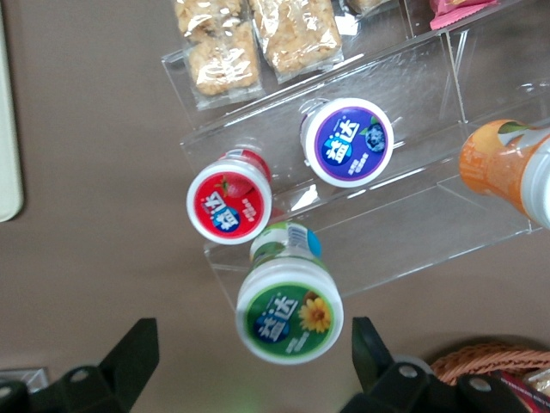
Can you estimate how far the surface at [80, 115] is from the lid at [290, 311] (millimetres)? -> It's about 336 millimetres.
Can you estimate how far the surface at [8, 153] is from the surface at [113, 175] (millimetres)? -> It's about 117 millimetres.
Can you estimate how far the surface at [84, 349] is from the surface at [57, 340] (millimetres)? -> It's about 38 millimetres.
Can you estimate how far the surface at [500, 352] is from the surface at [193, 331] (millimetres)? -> It's about 380 millimetres.
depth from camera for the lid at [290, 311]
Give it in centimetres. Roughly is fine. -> Around 16 centimetres.
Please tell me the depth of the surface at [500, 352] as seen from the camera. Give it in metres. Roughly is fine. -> It's roughly 0.39 metres from the lens.
